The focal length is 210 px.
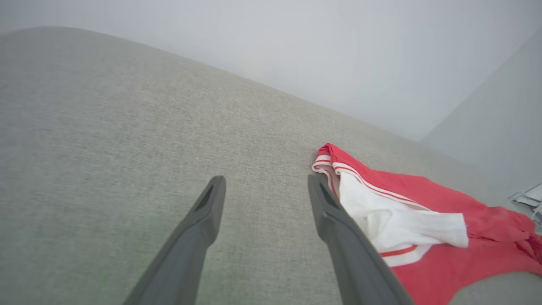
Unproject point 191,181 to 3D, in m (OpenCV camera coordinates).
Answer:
(-0.069, 0.031, 0.183)

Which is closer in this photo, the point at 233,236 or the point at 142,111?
the point at 233,236

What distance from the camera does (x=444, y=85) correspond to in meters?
0.61

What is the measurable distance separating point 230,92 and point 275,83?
302 mm

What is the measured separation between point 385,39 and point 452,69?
0.789ft

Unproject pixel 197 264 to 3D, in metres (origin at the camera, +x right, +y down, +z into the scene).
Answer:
(-0.024, 0.038, 0.067)

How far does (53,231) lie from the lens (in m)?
0.12

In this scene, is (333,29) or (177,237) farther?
(333,29)

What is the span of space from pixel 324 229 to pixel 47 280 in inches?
6.17

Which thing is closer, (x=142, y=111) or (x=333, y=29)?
(x=142, y=111)

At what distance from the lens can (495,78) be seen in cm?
59.8

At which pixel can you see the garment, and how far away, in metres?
[398,220], 0.195 metres

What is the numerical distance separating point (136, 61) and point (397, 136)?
506 millimetres

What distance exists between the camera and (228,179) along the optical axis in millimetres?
198

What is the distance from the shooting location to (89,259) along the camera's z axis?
0.12m

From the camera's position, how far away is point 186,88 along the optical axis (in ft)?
0.93

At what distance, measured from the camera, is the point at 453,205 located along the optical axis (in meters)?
0.27

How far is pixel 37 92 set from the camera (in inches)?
7.70
